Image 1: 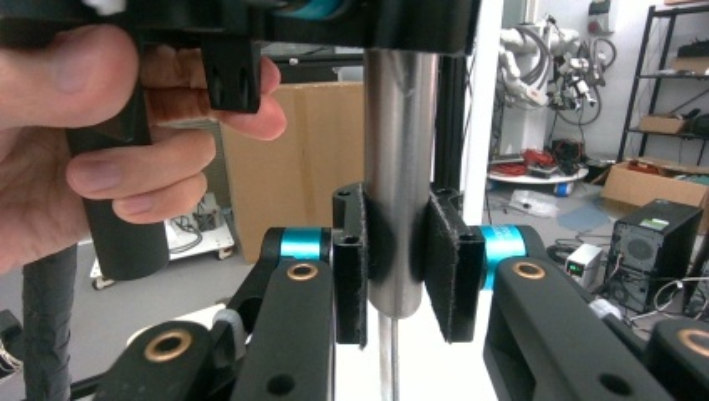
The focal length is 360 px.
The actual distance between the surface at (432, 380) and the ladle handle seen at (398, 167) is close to 364 mm.
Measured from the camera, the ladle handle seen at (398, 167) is 91 mm away.
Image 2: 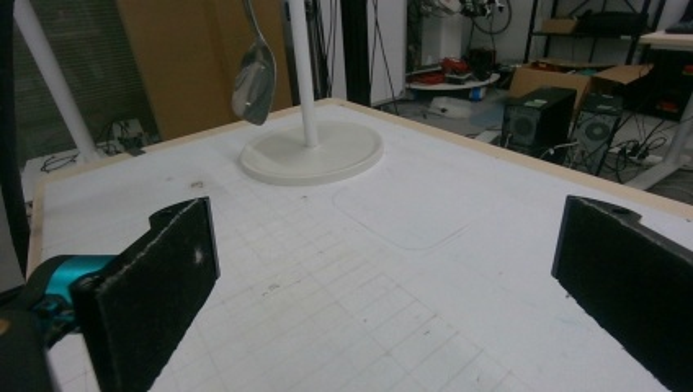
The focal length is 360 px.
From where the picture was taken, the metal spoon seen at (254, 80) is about 329 mm away.
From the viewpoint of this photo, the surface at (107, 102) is 2158 mm away.
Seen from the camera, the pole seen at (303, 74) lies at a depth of 464 mm.
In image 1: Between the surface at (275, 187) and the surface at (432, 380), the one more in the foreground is the surface at (432, 380).
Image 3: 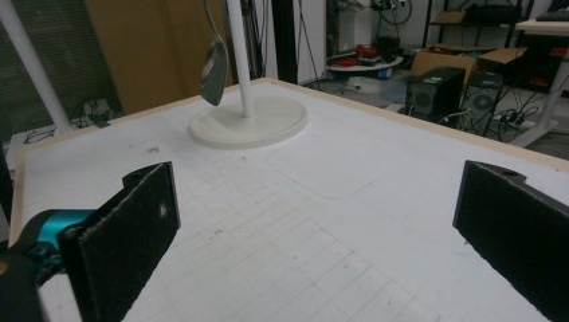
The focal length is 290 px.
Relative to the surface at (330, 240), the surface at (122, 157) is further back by 174 mm.
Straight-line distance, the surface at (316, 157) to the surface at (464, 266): 216 mm.
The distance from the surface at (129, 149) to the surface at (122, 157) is 26 mm.
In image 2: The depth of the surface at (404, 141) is 543 mm.
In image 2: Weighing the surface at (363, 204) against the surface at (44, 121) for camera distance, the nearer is the surface at (363, 204).
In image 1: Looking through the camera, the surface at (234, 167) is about 1713 mm away.
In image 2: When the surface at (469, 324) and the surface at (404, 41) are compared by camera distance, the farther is the surface at (404, 41).
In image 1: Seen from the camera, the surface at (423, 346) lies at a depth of 433 mm.
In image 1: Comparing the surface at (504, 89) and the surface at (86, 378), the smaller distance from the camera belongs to the surface at (86, 378).
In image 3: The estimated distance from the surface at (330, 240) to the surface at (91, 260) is 239 mm.
